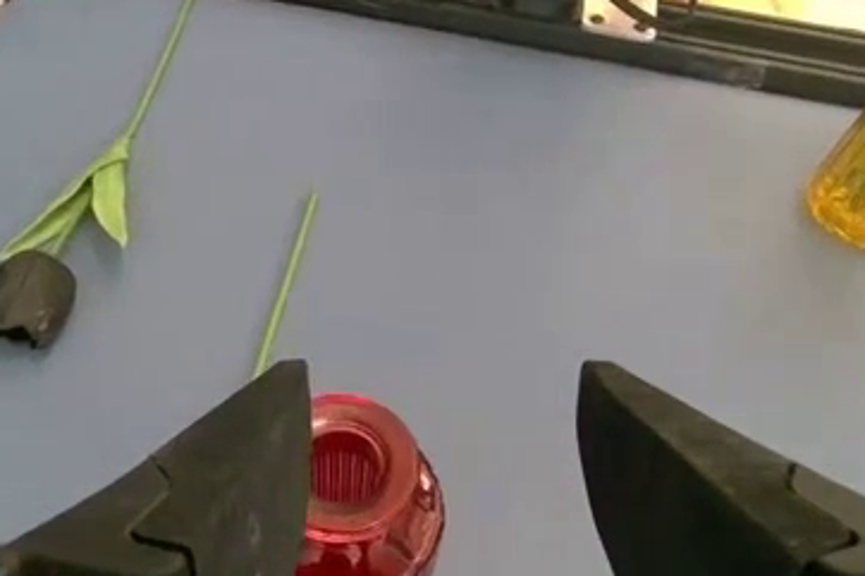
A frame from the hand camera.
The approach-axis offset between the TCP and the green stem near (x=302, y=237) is 282 mm.
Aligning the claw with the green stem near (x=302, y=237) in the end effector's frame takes 48 mm left and 69 mm down.
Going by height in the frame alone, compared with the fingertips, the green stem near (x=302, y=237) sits higher.
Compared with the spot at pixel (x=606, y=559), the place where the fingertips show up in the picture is higher.
